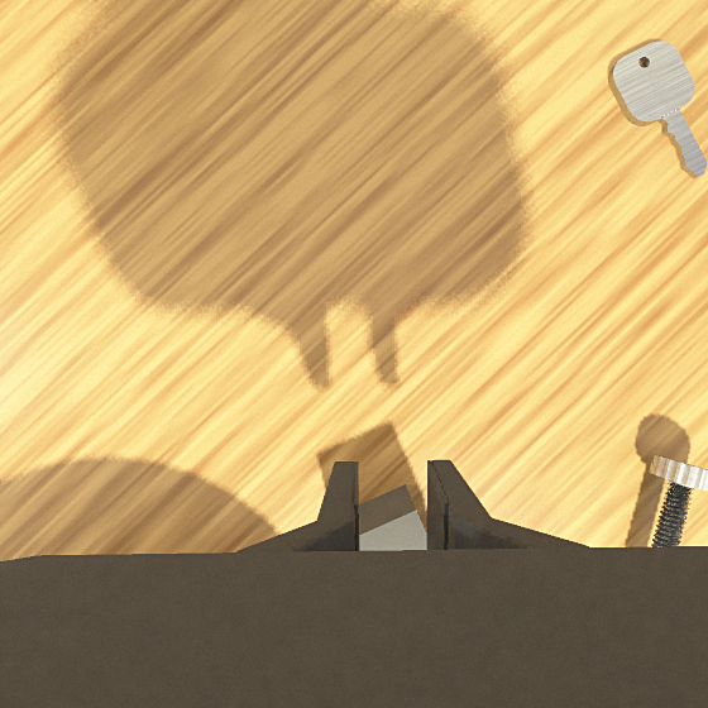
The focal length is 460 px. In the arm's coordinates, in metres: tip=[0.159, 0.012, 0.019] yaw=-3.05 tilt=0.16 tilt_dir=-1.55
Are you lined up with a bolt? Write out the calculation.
Bolt: pixel (677, 497)
Going straight down, the gripper lands at: (381, 462)
Gap right in the image: about 0.097 m
Gap up in the image: about -0.011 m
Image right, in the arm's axes = (cos(yaw), sin(yaw)) = (cos(-3.05), sin(-3.05)) = (-0.996, -0.091)
Image up, in the arm's axes = (-sin(yaw), cos(yaw)) = (0.091, -0.996)
Move = gap right * image right + gap up * image up = 0.097 * (-0.996, -0.091) + (-0.011) * (0.091, -0.996) = (-0.098, 0.002) m
Target = tip + move = (0.159, 0.012) + (-0.098, 0.002) = (0.061, 0.014) m
Distance to move = sqrt((-0.098)^2 + 0.002^2) = 0.098 m
Lined up (within 0.02 m)? 0.098 >= 0.02, so no
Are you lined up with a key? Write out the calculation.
Key: pixel (659, 97)
Going straight down, the gripper lands at: (381, 462)
Gap right in the image: about 0.101 m
Gap up in the image: about 0.128 m
Image right, in the arm's axes = (cos(yaw), sin(yaw)) = (cos(-3.05), sin(-3.05)) = (-0.996, -0.091)
Image up, in the arm's axes = (-sin(yaw), cos(yaw)) = (0.091, -0.996)
Move = gap right * image right + gap up * image up = 0.101 * (-0.996, -0.091) + 0.128 * (0.091, -0.996) = (-0.089, -0.137) m
Target = tip + move = (0.159, 0.012) + (-0.089, -0.137) = (0.070, -0.125) m
Distance to move = sqrt((-0.089)^2 + (-0.137)^2) = 0.163 m
Lined up (within 0.02 m)? 0.163 >= 0.02, so no
